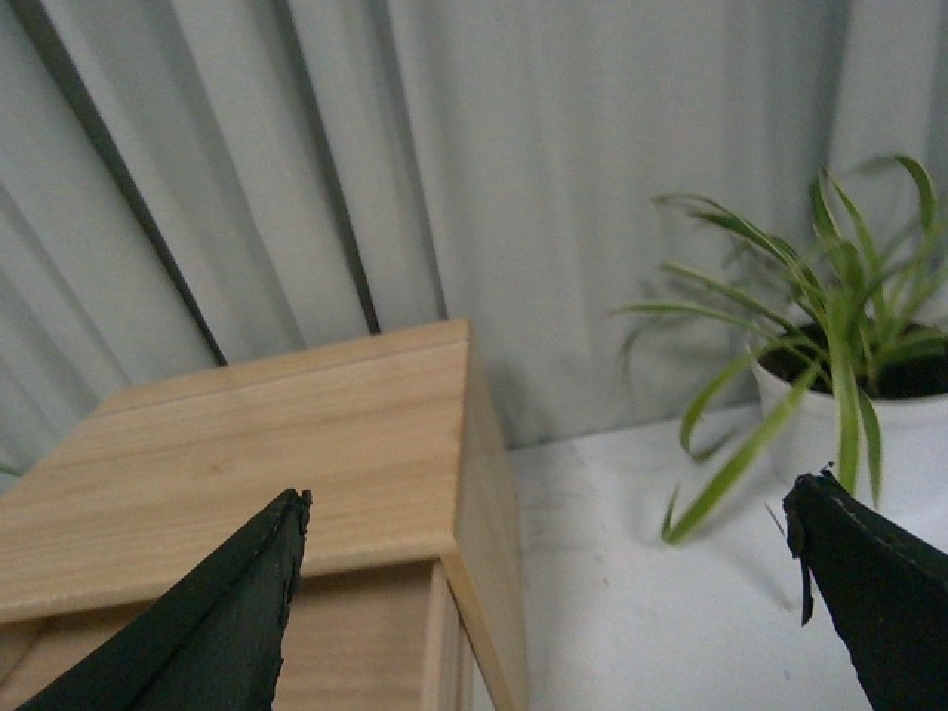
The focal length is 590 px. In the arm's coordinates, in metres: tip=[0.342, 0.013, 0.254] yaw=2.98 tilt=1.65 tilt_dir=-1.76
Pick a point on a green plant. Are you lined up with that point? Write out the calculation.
Green plant: at (861, 289)
Going straight down, the gripper lands: below the picture
Gap right in the picture ≈ 0.252 m
Gap up in the picture ≈ 0.333 m
Picture right, in the arm's axes = (cos(yaw), sin(yaw)) = (cos(2.98), sin(2.98)) = (-0.987, 0.161)
Picture up, in the arm's axes = (-sin(yaw), cos(yaw)) = (-0.161, -0.987)
Move = gap right * picture right + gap up * picture up = 0.252 * (-0.987, 0.161) + 0.333 * (-0.161, -0.987) = (-0.302, -0.288) m
Goal = tip + move = (0.342, 0.013) + (-0.302, -0.288) = (0.040, -0.275) m
Distance to move = sqrt((-0.302)^2 + (-0.288)^2) = 0.417 m
Lined up (within 0.02 m)? 0.417 >= 0.02, so no
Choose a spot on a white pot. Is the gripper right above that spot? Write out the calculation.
White pot: at (913, 425)
Going straight down, the gripper lands: below the picture
Gap right in the picture ≈ 0.256 m
Gap up in the picture ≈ 0.275 m
Picture right, in the arm's axes = (cos(yaw), sin(yaw)) = (cos(2.98), sin(2.98)) = (-0.987, 0.161)
Picture up, in the arm's axes = (-sin(yaw), cos(yaw)) = (-0.161, -0.987)
Move = gap right * picture right + gap up * picture up = 0.256 * (-0.987, 0.161) + 0.275 * (-0.161, -0.987) = (-0.297, -0.230) m
Goal = tip + move = (0.342, 0.013) + (-0.297, -0.230) = (0.045, -0.217) m
Distance to move = sqrt((-0.297)^2 + (-0.230)^2) = 0.376 m
Lined up (within 0.02 m)? 0.376 >= 0.02, so no
